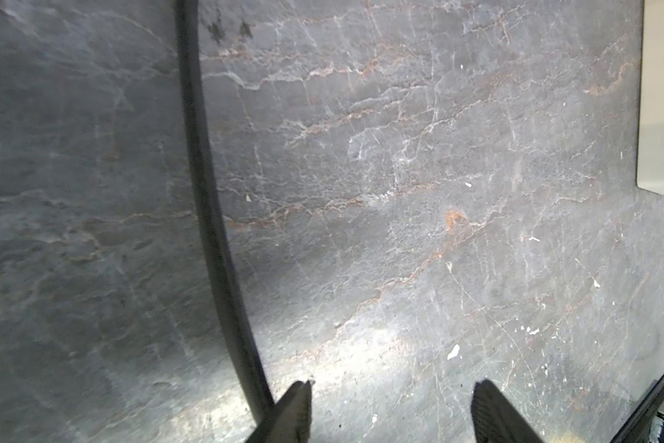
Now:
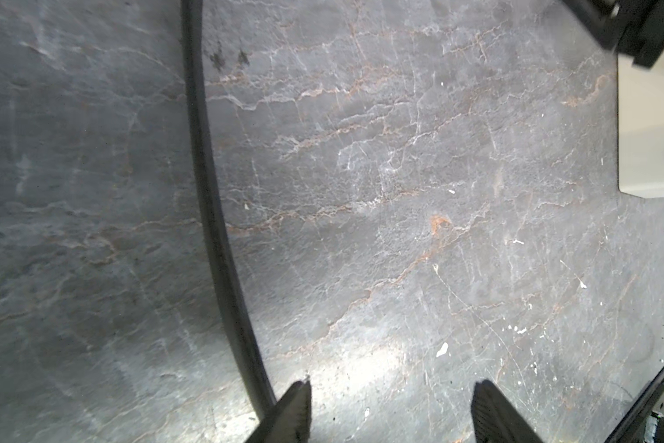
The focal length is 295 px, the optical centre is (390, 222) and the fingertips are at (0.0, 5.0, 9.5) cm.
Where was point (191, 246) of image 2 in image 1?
[186, 241]
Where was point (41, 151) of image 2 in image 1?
[11, 131]
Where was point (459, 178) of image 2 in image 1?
[476, 171]
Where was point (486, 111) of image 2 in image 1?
[507, 98]
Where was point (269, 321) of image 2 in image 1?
[272, 323]
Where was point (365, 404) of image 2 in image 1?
[372, 409]
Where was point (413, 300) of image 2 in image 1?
[425, 300]
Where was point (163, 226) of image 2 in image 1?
[155, 219]
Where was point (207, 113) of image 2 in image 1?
[204, 92]
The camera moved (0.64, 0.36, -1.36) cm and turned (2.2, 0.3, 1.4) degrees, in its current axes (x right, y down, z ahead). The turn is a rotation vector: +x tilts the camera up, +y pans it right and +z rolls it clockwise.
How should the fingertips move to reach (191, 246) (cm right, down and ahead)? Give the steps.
In image 1: (186, 241)
Lens distortion: small
With the camera's turn undone = (186, 241) rotated by (-2.2, -0.3, -1.4) degrees = (184, 258)
Shift in y = 258 - 246 = 12 px
Pixels from centre = 258 - 222 = 36 px
Depth = (focal length * move down - pixels from centre * move ahead) / shift = (295 * 0.36 - 36 * (-1.36)) / 12 = (106.2 - (-48.96)) / 12 = 155.16 / 12 = 12.9 cm
Right of the camera = (x - centre x) * depth / focal length = (191 - 390) * 12.9 / 295 = -8.7 cm
Down from the camera = (y - centre y) * depth / focal length = (246 - 222) * 12.9 / 295 = 1.0 cm
Offset = (right, down, depth) - fingertips = (-8.7, 1.0, 12.9) - (0.0, 5.0, 9.5) = (-8.7, -4.0, 3.4) cm
If I closed now, would that point be between the fingertips? no
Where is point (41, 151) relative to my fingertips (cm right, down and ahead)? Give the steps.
In image 1: (11, 131)
Lens distortion: small
With the camera's turn undone = (11, 131) rotated by (-2.2, -0.3, -1.4) degrees = (9, 152)
Shift in x = 9 - 41 = -32 px
Pixels from centre = 9 - 390 = -381 px
Depth = (focal length * move right - pixels from centre * move ahead) / shift = (295 * 0.64 - (-381) * (-1.36)) / (-32) = (188.8 - 518.16) / (-32) = -329.36 / (-32) = 10.3 cm
Right of the camera: about -12.2 cm
Down from the camera: about -2.3 cm
Offset = (right, down, depth) - fingertips = (-12.2, -2.3, 10.3) - (0.0, 5.0, 9.5) = (-12.2, -7.3, 0.8) cm
If I closed now, would that point be between the fingertips? no
